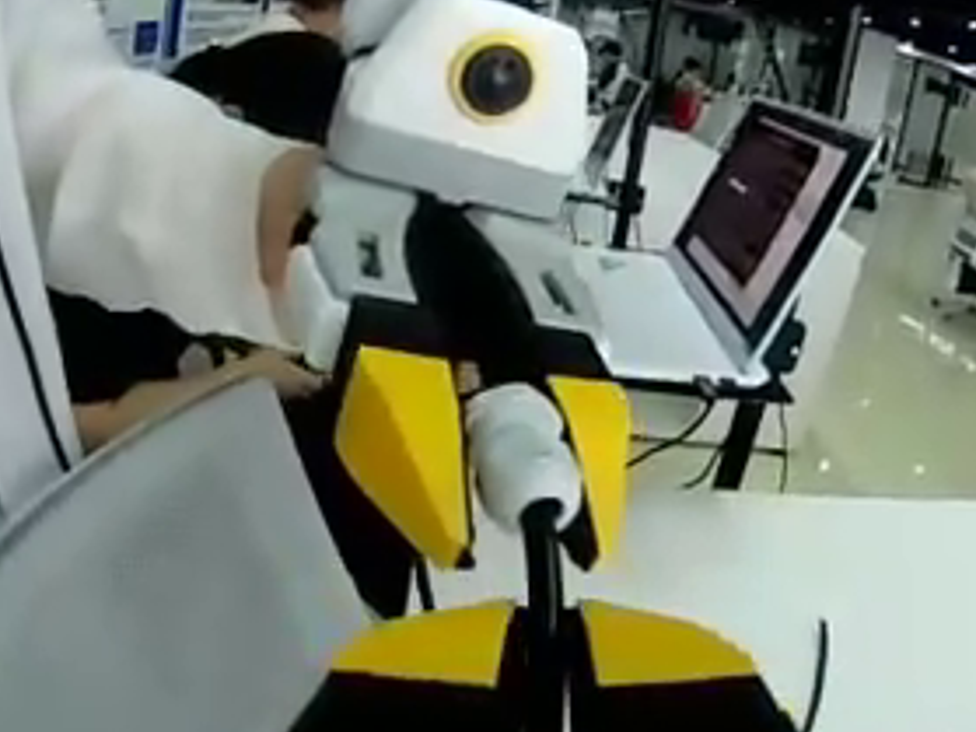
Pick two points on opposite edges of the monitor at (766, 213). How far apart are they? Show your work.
True size ≈ 22.8 cm
Edge pixels: (715, 306), (820, 116)
Size in pixels = √((820 − 715)² + (306 − 116)²) = 217 px
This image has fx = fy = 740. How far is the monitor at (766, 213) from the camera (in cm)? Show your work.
Depth = focal length × true size / size in pixels = 740 × 22.8 / 217 = 77.8 cm
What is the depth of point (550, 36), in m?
0.212
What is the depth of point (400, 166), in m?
0.218
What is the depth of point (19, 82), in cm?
26.9
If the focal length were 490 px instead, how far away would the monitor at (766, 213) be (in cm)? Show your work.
Depth = focal length × true size / size in pixels = 490 × 22.8 / 217 = 51.5 cm
